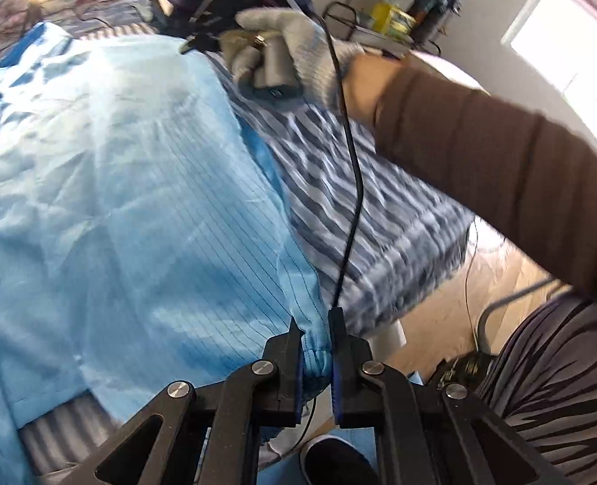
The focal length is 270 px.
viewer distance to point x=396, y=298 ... 8.9 in
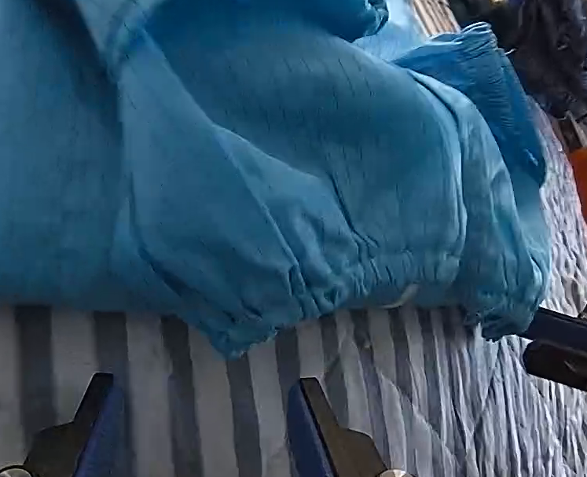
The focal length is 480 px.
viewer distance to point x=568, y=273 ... 17.5 in
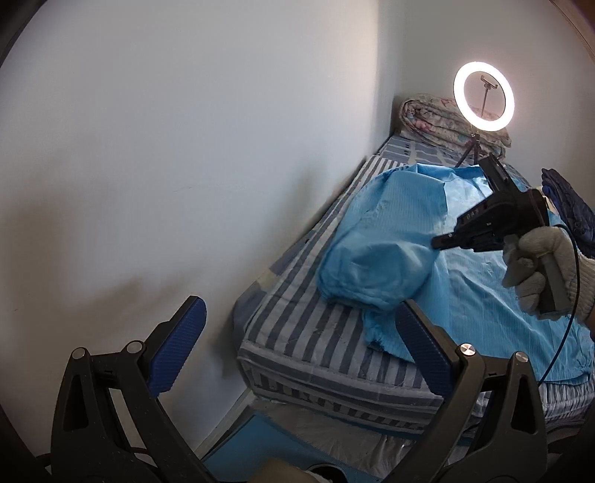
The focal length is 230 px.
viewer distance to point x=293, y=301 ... 11.6 in
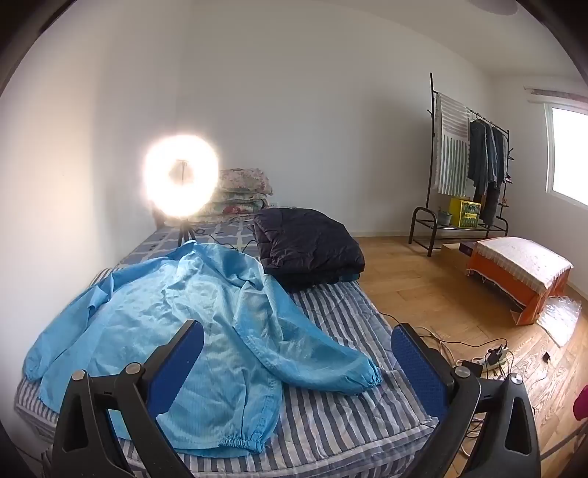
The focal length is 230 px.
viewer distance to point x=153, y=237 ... 41.1 in
